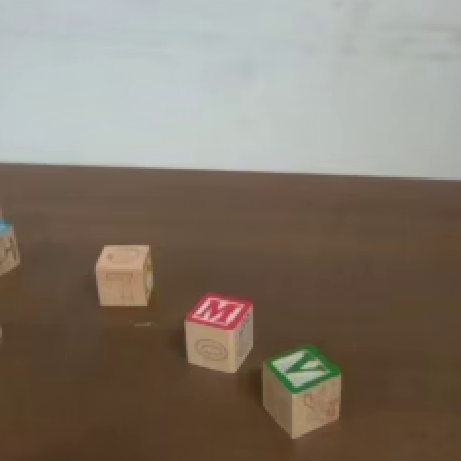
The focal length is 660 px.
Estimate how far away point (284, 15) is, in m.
0.559
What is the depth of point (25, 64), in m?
0.597
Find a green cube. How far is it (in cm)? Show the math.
Location: (302, 390)
Opposite edges: (288, 353), (318, 429)
Size in pixels = sqrt((318 - 288)^2 + (429 - 353)^2) = 82 px
Real size ≈ 4.1 cm
Distance = focal length * real size / size in pixels = 660 * 4.1 / 82 = 33.0 cm
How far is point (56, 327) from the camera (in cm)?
41.3
